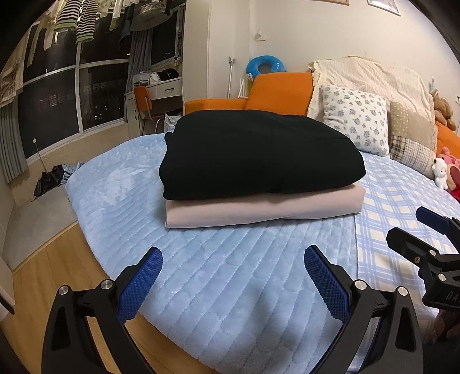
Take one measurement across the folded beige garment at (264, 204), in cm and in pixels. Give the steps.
Actual size ≈ 3.4 cm
Opposite edges: (264, 194), (266, 220)
Apparent size = sqrt((266 - 264)^2 + (220 - 194)^2) = 26 px
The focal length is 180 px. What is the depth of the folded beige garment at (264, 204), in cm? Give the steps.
Distance from the camera = focal length * actual size / apparent size = 180 * 3.4 / 26 = 23.5 cm
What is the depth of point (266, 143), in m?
0.200
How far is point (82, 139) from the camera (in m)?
1.448
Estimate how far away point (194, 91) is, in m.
1.238
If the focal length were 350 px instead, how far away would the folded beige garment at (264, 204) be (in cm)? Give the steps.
Distance from the camera = focal length * actual size / apparent size = 350 * 3.4 / 26 = 45.8 cm
